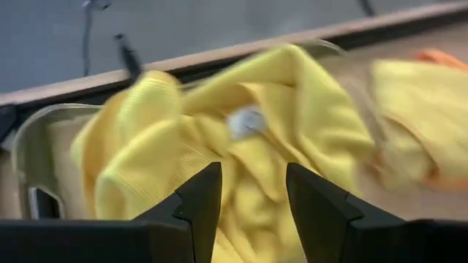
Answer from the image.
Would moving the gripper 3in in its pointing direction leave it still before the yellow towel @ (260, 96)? yes
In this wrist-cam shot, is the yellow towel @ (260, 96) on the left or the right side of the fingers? right
